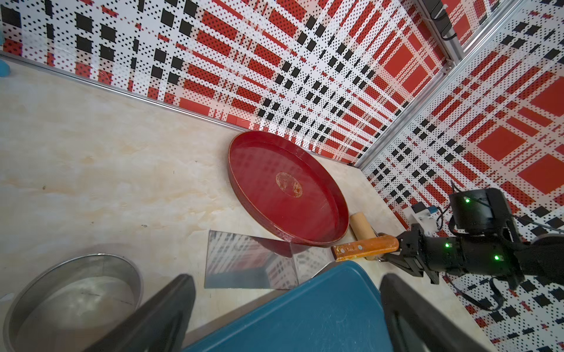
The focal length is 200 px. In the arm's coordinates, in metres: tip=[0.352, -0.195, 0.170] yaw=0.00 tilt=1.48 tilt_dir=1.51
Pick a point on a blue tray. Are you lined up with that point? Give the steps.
Blue tray: pixel (327, 316)
Spot straight below the gripper: below the picture
Offset right in the picture ≈ 0.162 m
Offset up in the picture ≈ 0.078 m
Picture right, in the arm's axes = (cos(yaw), sin(yaw)) = (cos(0.00), sin(0.00)) = (1.000, 0.000)
Picture up, in the arm's axes = (-sin(yaw), cos(yaw)) = (0.000, 1.000)
Move = offset right × picture right + offset up × picture up = 0.162 × (1.000, 0.000) + 0.078 × (0.000, 1.000) = (0.162, 0.078) m
New position = tip + move = (0.352, -0.195) + (0.162, 0.078) = (0.514, -0.117) m
Length of the move = √(0.162² + 0.078²) = 0.180 m
Lined up (within 0.02 m)? 0.180 ≥ 0.02, so no
